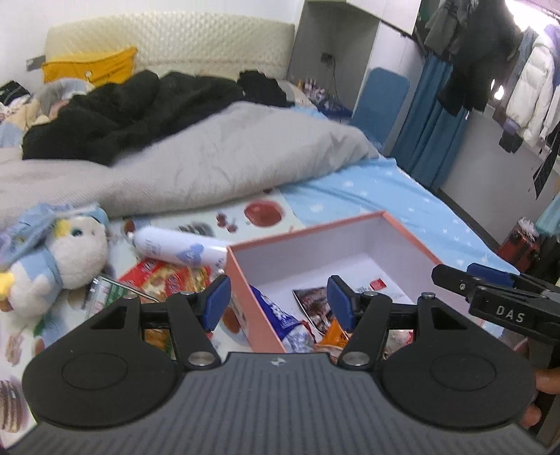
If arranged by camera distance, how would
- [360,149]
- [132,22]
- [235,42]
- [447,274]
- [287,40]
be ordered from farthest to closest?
1. [287,40]
2. [235,42]
3. [132,22]
4. [360,149]
5. [447,274]

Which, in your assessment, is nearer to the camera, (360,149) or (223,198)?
(223,198)

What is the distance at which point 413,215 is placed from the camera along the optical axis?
2.441ft

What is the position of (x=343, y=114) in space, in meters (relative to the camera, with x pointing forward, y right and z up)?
(1.885, 0.499, 0.812)

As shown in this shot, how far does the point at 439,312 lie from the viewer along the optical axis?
0.081 metres

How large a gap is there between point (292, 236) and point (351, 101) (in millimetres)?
1834

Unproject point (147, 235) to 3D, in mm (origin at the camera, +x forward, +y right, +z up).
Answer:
(427, -236, -28)

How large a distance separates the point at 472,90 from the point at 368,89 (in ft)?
2.712

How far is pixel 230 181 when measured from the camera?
1.927ft

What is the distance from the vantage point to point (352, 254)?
553 millimetres

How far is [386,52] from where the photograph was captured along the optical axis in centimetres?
159.5

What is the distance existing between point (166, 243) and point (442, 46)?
5.564 feet

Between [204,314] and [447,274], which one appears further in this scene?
[447,274]

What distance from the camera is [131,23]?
1.118 meters

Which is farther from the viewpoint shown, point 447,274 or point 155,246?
point 155,246

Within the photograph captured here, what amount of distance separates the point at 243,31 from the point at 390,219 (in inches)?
68.26

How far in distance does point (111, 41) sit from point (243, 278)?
1.779 m

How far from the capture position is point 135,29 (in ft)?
3.800

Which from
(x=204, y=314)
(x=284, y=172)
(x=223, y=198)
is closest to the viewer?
(x=204, y=314)

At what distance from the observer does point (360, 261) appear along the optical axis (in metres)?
0.553

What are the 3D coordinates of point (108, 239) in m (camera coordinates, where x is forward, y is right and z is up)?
(0.456, -0.352, -0.041)

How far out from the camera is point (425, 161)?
6.981ft

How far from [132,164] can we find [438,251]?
81.3 centimetres
